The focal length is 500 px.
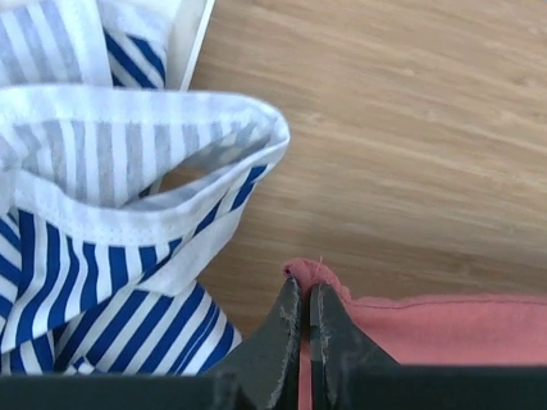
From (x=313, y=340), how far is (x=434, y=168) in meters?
0.20

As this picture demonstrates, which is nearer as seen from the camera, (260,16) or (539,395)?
(539,395)

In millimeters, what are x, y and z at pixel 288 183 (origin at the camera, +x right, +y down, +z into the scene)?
(8, -11, 258)

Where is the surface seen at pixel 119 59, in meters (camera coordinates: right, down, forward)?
(-0.061, -0.058, 0.210)

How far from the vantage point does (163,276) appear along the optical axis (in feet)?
0.60

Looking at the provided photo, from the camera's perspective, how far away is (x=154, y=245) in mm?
165

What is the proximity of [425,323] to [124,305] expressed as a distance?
0.486ft

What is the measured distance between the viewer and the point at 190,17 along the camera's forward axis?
0.740ft

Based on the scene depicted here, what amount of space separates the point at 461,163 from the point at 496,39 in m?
0.07

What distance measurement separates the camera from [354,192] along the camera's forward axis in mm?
263

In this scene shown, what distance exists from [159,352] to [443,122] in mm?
189

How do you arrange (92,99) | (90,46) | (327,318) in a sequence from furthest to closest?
(90,46), (92,99), (327,318)

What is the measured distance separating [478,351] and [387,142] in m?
0.12

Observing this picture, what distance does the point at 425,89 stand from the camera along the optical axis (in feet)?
0.89

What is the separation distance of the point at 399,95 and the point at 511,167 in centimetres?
7.9

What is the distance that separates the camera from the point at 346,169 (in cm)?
26.3

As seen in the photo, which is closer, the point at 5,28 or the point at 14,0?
the point at 5,28

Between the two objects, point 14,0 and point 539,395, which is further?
point 14,0

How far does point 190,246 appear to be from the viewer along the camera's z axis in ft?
0.61

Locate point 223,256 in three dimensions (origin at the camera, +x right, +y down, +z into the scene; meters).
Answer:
(-0.024, 0.026, 0.251)

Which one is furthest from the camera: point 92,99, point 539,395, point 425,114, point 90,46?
point 425,114

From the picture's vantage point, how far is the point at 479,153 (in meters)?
0.28

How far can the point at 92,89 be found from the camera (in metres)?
0.17
